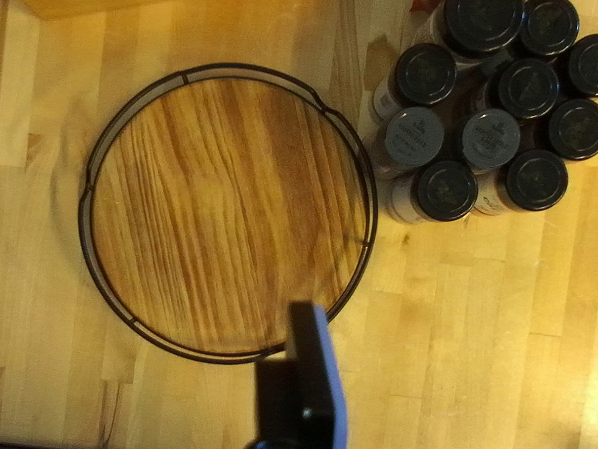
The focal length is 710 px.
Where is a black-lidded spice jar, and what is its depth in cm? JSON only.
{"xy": [435, 191], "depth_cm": 49.9}
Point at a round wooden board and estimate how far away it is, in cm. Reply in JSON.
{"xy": [229, 221], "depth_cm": 58.6}
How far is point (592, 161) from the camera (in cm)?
60.4
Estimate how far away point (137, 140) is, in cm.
58.4
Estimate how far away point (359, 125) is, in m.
0.61
